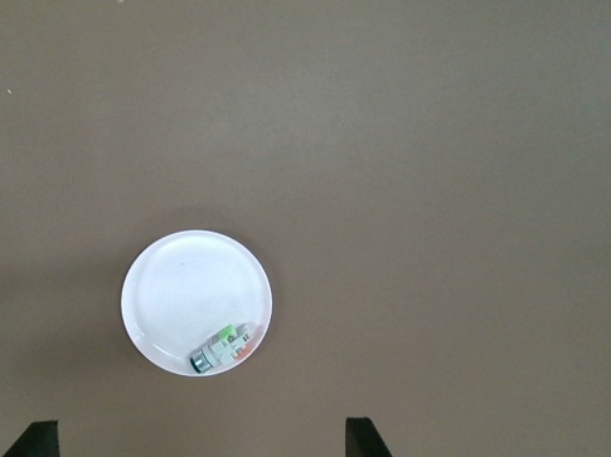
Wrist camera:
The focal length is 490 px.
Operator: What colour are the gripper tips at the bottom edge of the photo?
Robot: Black.
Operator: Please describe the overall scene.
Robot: A round dish holding a small cylindrical object with a printed label sits on a plain, flat surface. The rest of the surface is almost entirely empty. Two dark gripper tips are visible along the bottom edge of the view.
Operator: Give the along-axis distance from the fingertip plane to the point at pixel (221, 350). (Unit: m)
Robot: ~0.415 metres
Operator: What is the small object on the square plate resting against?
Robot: The plate is round, not square; the object lies near its rim.
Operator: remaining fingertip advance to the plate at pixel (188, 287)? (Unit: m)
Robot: ~0.446 metres
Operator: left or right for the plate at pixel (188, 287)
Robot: Left
